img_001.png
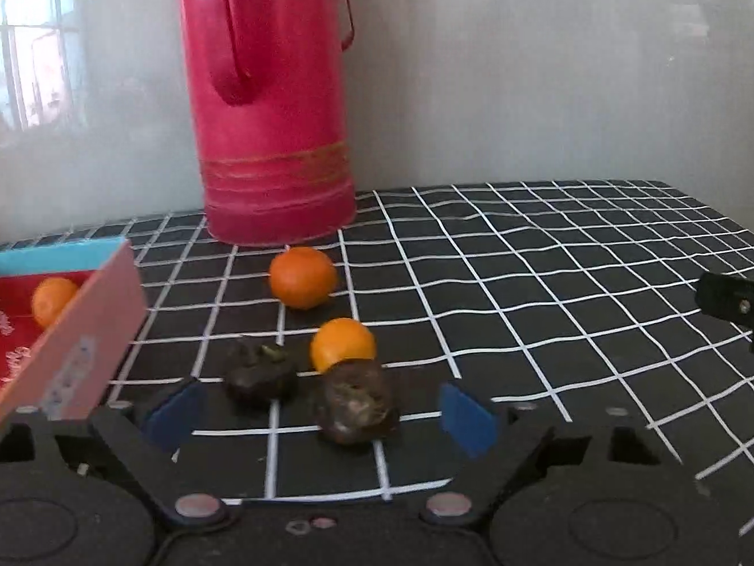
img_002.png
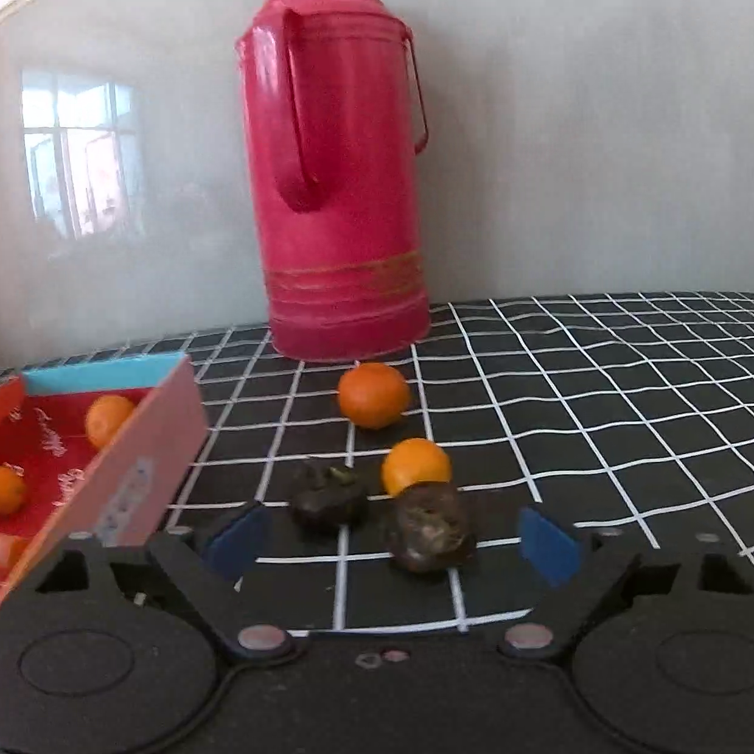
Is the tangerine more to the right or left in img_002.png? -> left
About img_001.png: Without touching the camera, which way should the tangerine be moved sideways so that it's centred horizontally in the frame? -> right
